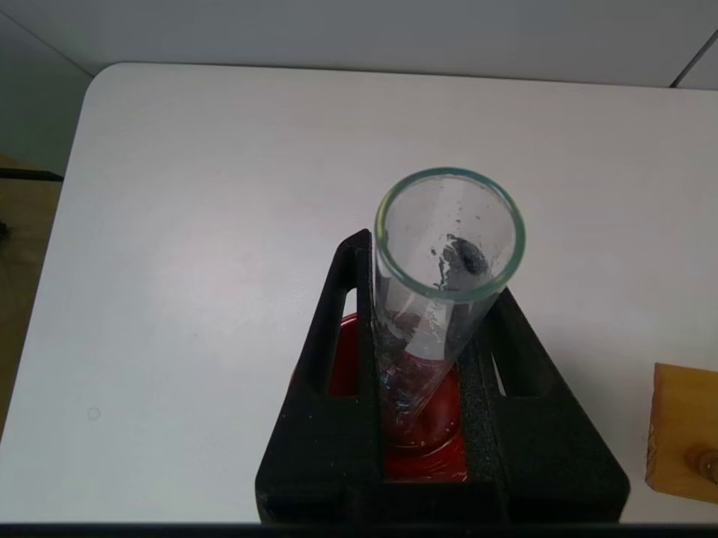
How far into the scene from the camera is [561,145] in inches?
11.17

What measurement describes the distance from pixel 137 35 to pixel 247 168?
0.11 m

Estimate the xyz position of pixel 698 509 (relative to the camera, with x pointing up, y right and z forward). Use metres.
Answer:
(-0.123, 0.174, 0.242)

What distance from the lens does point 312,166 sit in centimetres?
31.4

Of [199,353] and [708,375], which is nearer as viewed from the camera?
[708,375]

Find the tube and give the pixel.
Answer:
(449, 223)

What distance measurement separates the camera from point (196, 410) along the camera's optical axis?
0.997 feet

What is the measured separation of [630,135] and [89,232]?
1.172ft

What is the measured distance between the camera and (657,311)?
0.26 m

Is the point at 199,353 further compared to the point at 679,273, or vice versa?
the point at 199,353

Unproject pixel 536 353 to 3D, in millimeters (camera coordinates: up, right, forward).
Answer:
(-16, 33, 90)

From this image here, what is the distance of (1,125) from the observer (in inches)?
23.65

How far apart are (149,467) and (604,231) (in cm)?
31.1

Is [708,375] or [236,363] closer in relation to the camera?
[708,375]

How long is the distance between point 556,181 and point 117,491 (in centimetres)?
33.1

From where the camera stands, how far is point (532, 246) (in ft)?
0.92

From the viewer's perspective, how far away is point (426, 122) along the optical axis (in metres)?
0.30

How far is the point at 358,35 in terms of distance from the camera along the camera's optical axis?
27.7cm
